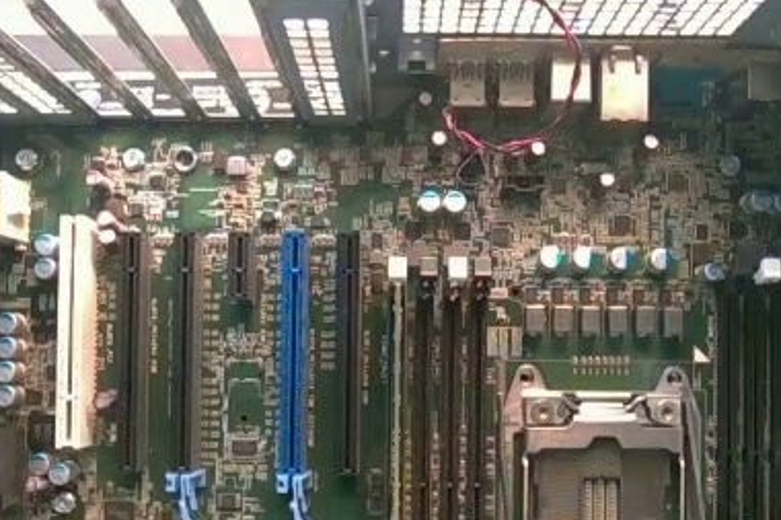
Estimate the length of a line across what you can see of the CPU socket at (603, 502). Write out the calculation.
True size ≈ 7.7 cm
Edges: (500, 501), (704, 503)
Apparent size = √((704 − 500)² + (503 − 501)²) = 204 px
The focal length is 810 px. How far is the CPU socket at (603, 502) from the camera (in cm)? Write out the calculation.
Distance = focal length × true size ÷ apparent size = 810 × 7.7 ÷ 204 = 30.6 cm
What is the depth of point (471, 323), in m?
0.308
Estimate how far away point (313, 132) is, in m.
0.313
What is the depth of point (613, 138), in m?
0.311
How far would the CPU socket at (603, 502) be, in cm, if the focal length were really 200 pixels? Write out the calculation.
Distance = focal length × true size ÷ apparent size = 200 × 7.7 ÷ 204 = 7.5 cm
